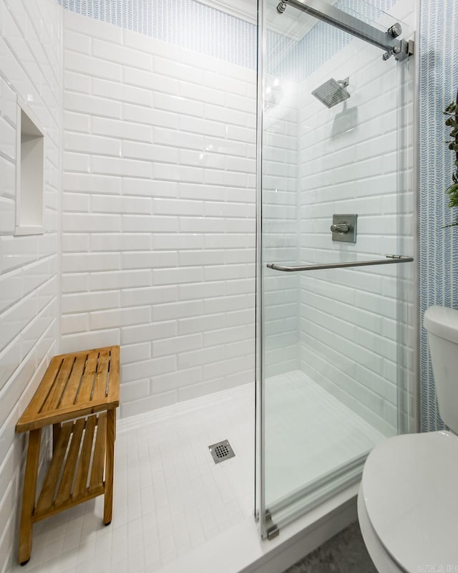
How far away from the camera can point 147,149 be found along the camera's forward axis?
1.57 m

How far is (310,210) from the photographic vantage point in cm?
107

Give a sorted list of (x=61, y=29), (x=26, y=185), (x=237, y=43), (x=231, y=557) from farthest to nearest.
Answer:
(x=237, y=43)
(x=61, y=29)
(x=26, y=185)
(x=231, y=557)

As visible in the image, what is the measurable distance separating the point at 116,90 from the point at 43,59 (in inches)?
18.1

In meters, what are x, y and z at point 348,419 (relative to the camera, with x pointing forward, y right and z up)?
(1.24, 0.54, -0.60)

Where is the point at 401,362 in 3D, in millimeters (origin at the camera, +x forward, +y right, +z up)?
(1306, 818, -362)

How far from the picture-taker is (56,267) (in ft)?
4.52

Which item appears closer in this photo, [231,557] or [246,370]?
[231,557]

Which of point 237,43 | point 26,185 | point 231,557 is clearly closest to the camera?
point 231,557

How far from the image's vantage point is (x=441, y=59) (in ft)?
3.68

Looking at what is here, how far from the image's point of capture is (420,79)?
121 cm

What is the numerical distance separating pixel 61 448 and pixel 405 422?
1564 millimetres

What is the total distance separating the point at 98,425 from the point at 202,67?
2039mm

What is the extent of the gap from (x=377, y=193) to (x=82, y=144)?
148 centimetres

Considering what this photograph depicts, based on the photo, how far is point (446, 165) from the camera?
112cm

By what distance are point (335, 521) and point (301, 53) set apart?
1.78 meters

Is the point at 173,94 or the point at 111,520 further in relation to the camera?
the point at 173,94

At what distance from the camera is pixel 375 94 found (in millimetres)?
1188

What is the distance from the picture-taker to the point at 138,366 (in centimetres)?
164

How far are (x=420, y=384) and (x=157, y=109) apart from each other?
1.98 m

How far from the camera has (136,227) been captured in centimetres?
157

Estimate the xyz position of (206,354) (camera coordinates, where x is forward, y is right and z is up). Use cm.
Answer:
(183, -15, -45)

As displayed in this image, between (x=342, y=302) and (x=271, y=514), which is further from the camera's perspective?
(x=342, y=302)
